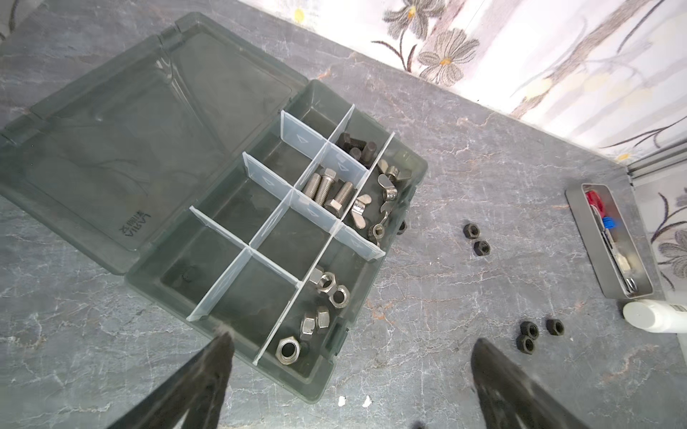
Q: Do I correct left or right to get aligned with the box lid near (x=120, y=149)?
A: left
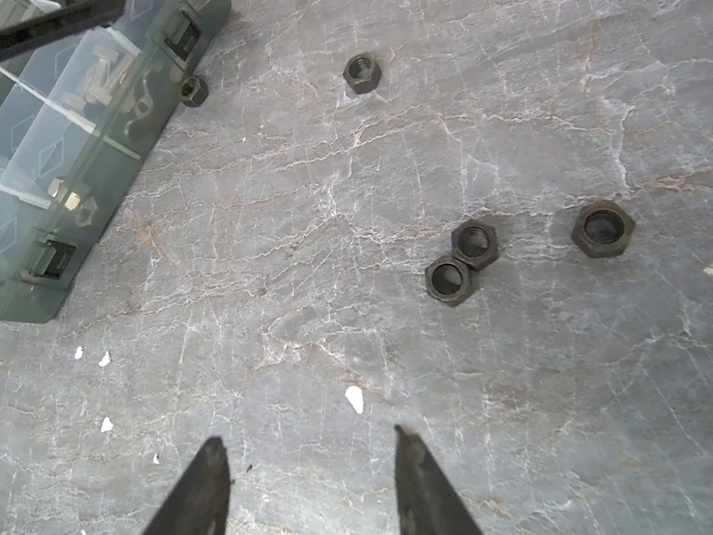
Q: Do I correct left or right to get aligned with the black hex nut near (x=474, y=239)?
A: right
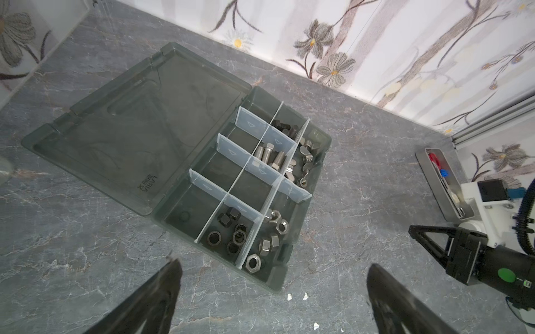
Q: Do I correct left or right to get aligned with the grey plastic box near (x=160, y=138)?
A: left
